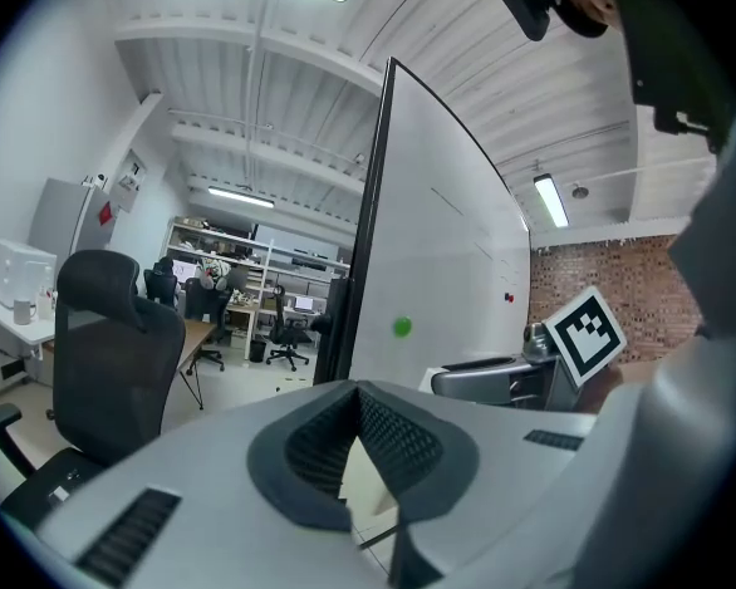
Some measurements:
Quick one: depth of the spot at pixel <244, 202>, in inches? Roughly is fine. 136 inches
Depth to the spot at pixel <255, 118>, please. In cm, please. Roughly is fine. 149 centimeters
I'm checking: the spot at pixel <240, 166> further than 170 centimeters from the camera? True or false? true
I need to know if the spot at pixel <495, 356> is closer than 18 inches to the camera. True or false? false
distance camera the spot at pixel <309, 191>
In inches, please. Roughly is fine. 127 inches
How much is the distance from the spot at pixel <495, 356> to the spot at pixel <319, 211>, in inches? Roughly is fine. 169 inches
